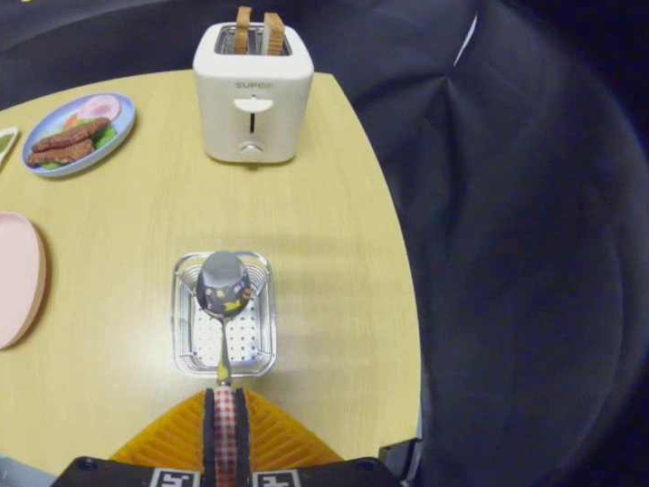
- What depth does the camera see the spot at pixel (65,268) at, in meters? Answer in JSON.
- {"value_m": 0.245}
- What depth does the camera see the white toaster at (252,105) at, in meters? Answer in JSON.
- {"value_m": 0.263}
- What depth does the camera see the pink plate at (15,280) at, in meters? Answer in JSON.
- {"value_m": 0.205}
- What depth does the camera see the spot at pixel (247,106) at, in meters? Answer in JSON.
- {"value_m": 0.262}
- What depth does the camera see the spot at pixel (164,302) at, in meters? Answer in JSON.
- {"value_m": 0.268}
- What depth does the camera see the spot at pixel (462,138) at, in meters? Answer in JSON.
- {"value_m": 0.652}
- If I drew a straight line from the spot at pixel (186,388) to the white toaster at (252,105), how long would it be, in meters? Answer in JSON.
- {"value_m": 0.341}
